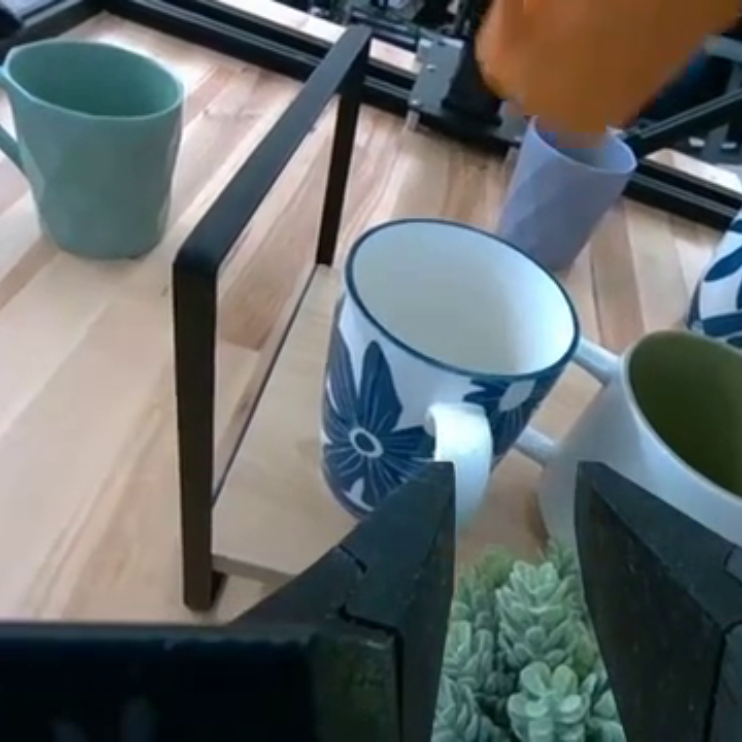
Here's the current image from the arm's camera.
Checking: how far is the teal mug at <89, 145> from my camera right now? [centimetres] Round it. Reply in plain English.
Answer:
The teal mug at <89, 145> sits 35 cm from the camera.
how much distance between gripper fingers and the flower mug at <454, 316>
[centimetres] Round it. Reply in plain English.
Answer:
From the fingertips, the distance to the flower mug at <454, 316> comes to 15 cm.
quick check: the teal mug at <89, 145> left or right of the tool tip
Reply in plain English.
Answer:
The teal mug at <89, 145> lies to the gripper's left.
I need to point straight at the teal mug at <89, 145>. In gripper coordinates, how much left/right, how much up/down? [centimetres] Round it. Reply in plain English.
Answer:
The in-plane displacement from the gripper axis to the teal mug at <89, 145> amounts to 21 cm left and 5 cm up.
